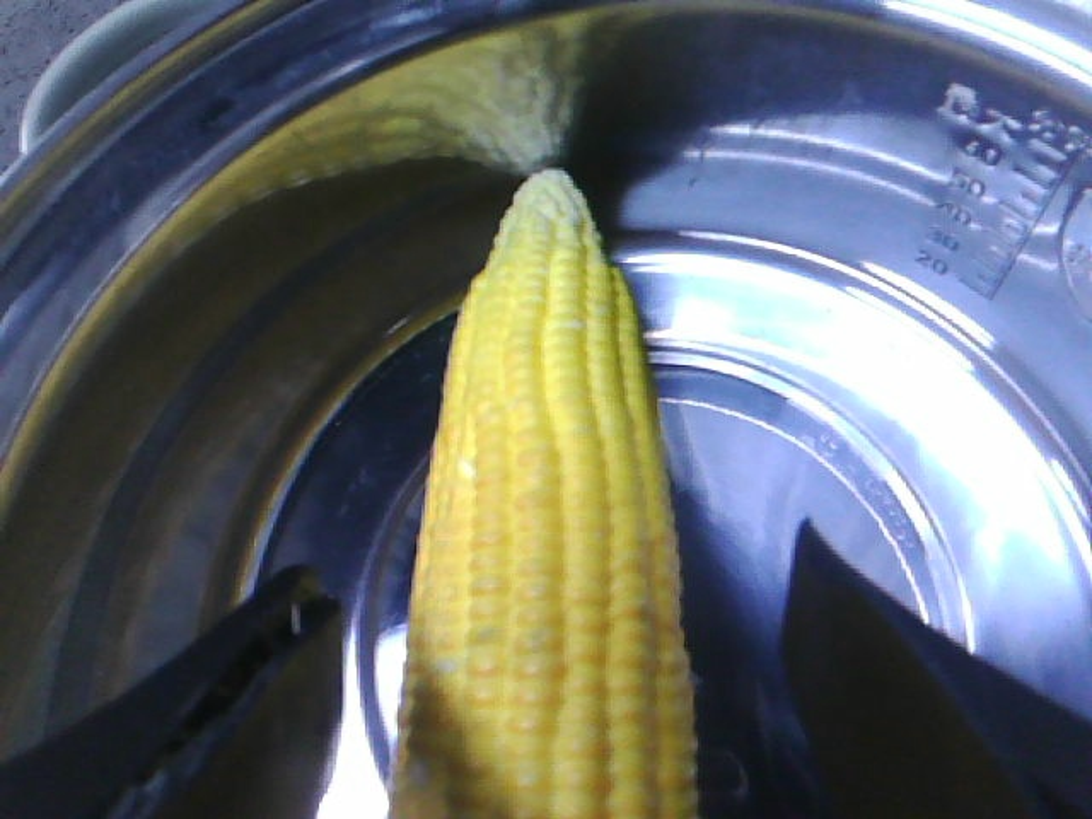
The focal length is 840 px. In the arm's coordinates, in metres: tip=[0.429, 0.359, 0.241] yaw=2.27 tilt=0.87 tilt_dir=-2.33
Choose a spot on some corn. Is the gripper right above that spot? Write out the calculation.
Corn: at (548, 700)
Spot straight below the gripper: (596, 681)
Gap right in the picture ~ -0.009 m
Gap up in the picture ~ -0.003 m
Picture right, in the arm's axes = (cos(yaw), sin(yaw)) = (cos(2.27), sin(2.27)) = (-0.644, 0.765)
Picture up, in the arm's axes = (-sin(yaw), cos(yaw)) = (-0.765, -0.644)
Move = gap right * picture right + gap up * picture up = -0.009 * (-0.644, 0.765) + (-0.003) * (-0.765, -0.644) = (0.008, -0.005) m
New position = tip + move = (0.429, 0.359) + (0.008, -0.005) = (0.437, 0.354) m
Distance to move = sqrt(0.008**2 + (-0.005)**2) = 0.009 m
Lined up (within 0.02 m)? 0.009 < 0.02, so yes
